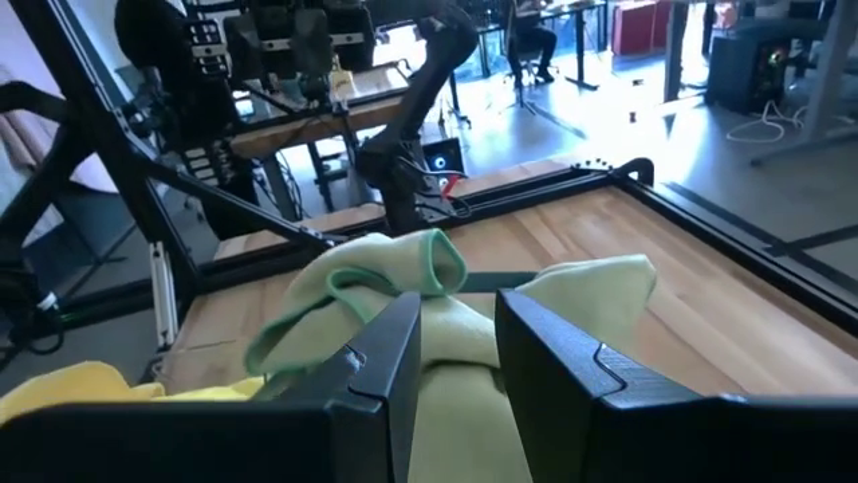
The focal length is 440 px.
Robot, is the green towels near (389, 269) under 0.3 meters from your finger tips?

yes

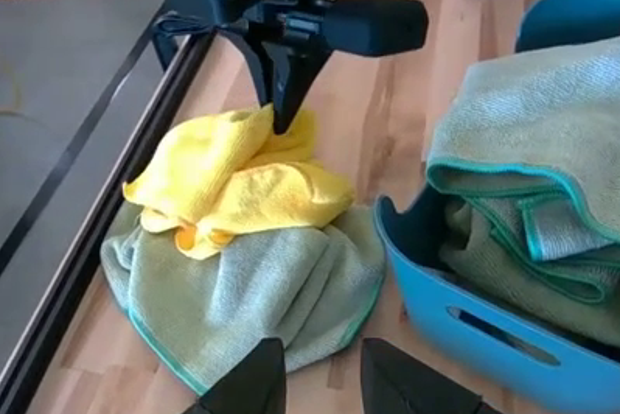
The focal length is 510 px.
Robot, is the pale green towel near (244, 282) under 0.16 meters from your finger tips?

no

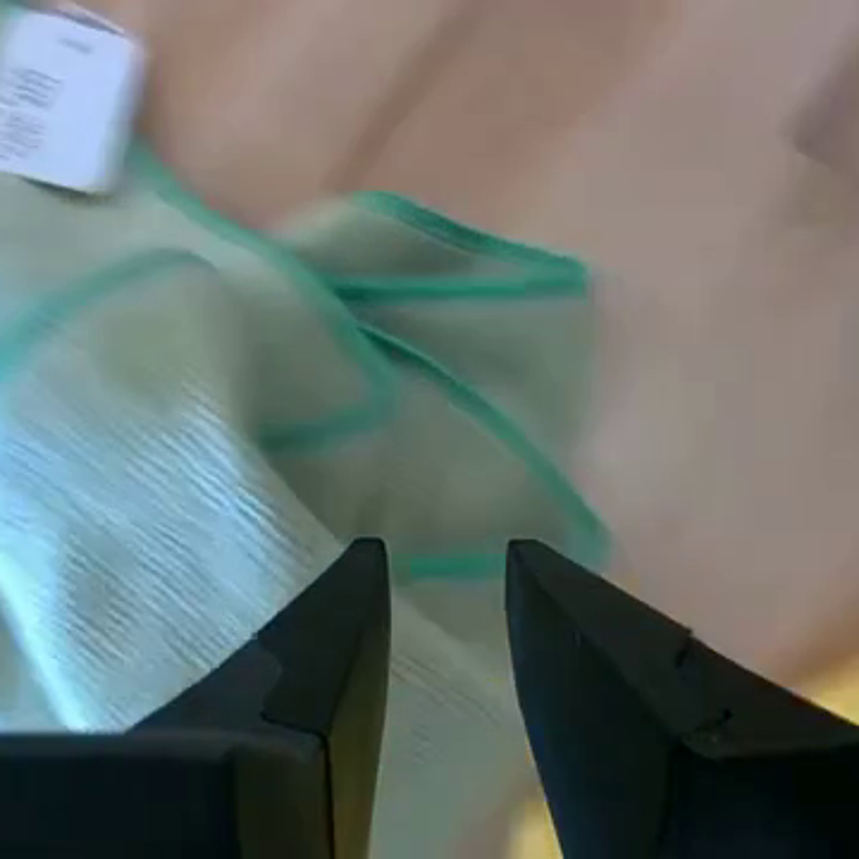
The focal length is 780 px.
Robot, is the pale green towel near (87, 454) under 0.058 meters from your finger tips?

no

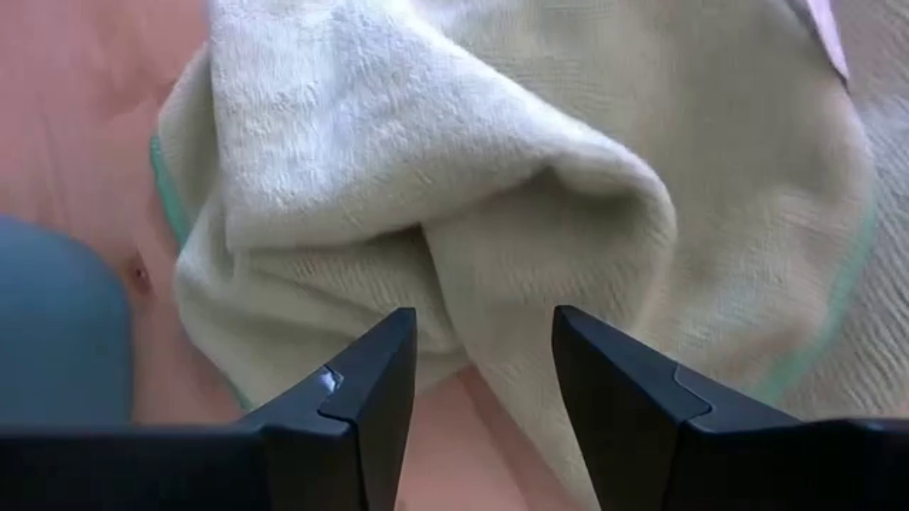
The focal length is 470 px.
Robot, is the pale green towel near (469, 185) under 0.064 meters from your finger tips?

yes

